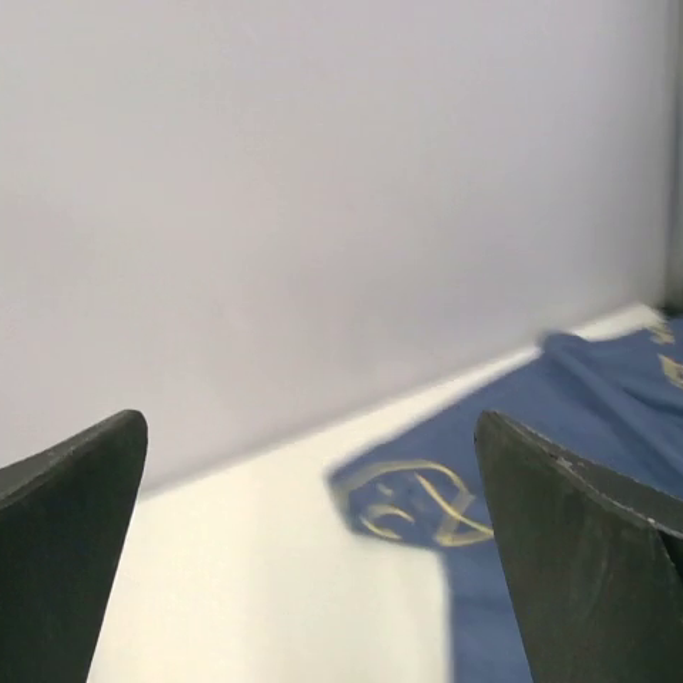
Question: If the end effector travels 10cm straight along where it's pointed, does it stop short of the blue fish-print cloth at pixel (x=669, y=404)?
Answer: Yes

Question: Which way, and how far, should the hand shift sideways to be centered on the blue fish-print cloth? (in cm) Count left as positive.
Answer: -29

